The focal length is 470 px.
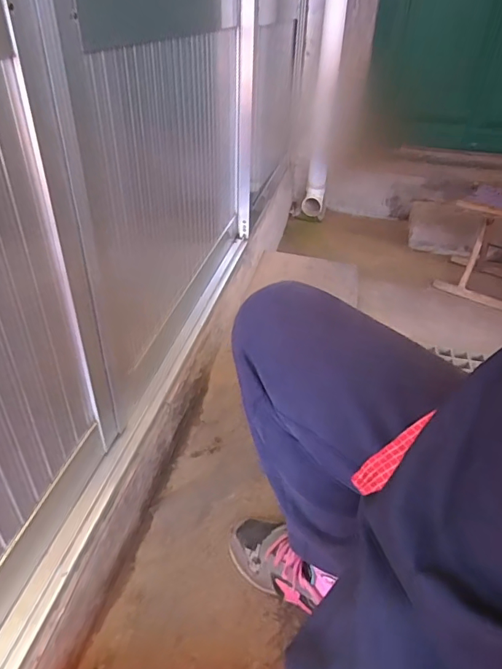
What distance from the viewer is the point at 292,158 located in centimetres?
179.7

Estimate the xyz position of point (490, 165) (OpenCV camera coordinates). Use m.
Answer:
(0.943, -0.669, 1.777)

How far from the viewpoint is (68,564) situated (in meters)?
0.561

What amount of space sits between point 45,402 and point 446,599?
0.435 meters

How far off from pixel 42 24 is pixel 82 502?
0.550m

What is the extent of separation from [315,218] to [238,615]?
1.453m

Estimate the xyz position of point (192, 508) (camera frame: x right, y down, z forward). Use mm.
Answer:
(-90, 269, 745)

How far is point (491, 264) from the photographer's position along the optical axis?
5.100 feet

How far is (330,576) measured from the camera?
0.551m

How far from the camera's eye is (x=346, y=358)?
0.392m

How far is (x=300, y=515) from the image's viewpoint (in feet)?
1.666

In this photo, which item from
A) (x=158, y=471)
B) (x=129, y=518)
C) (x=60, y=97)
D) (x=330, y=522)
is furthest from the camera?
(x=158, y=471)

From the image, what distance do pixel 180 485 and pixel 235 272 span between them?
1.816 feet

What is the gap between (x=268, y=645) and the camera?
0.594 m

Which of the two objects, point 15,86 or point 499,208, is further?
point 499,208

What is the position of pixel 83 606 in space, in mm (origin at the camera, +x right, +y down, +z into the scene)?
(-196, 319, 573)

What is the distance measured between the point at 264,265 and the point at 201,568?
0.868 metres

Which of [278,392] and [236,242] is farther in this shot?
[236,242]

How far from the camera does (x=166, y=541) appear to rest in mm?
701

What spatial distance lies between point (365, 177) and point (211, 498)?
59.88 inches

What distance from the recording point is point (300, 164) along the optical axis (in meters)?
1.811

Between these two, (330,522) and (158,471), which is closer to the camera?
(330,522)

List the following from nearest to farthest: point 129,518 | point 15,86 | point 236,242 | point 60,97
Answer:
point 15,86
point 60,97
point 129,518
point 236,242
